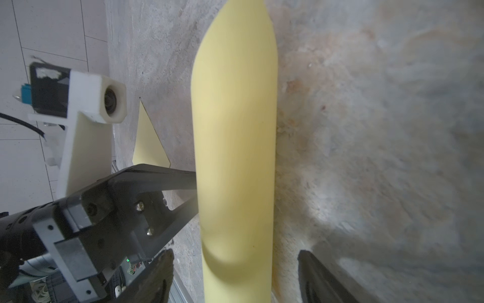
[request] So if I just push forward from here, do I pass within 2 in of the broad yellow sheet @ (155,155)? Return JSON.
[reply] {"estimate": false}
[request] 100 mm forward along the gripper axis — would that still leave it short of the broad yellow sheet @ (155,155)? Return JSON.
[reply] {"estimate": true}
